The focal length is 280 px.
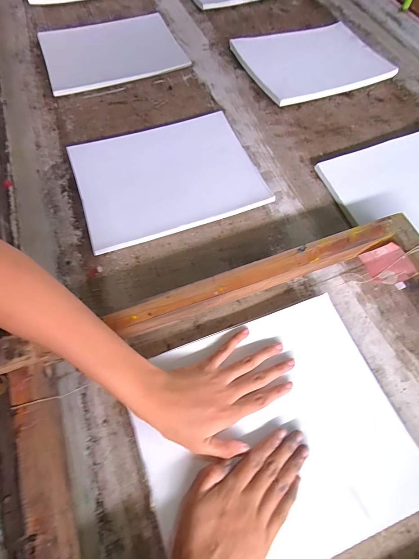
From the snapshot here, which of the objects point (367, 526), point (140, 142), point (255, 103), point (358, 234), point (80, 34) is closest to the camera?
point (367, 526)

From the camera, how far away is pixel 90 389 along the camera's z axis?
33.0 cm

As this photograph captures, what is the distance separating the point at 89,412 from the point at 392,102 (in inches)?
29.04

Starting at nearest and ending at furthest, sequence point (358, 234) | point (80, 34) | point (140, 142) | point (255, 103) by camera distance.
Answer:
point (358, 234) → point (140, 142) → point (255, 103) → point (80, 34)

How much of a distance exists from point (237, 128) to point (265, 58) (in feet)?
0.703

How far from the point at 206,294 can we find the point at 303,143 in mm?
359

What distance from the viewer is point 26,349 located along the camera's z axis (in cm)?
28.8

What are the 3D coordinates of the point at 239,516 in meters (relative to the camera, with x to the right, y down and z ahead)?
(0.027, 0.214, 0.256)

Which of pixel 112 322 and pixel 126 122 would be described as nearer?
pixel 112 322

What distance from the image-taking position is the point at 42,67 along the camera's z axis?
1.920 feet

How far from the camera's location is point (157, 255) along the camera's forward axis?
409mm

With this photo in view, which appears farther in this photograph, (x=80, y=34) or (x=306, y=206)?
(x=80, y=34)

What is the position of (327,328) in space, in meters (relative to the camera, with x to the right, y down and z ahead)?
(0.149, 0.062, 0.358)

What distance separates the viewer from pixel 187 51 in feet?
2.099

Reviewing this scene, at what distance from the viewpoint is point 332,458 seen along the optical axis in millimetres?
307

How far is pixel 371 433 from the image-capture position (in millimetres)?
316

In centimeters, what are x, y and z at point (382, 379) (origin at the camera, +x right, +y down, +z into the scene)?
(20.8, 12.0, 34.0)

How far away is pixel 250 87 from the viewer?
574 mm

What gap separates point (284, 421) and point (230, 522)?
0.105m

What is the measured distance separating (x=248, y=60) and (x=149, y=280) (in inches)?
20.63

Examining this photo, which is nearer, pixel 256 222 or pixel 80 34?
pixel 256 222

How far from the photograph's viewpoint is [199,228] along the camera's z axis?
0.426 meters

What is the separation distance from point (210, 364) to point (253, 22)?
82.1cm
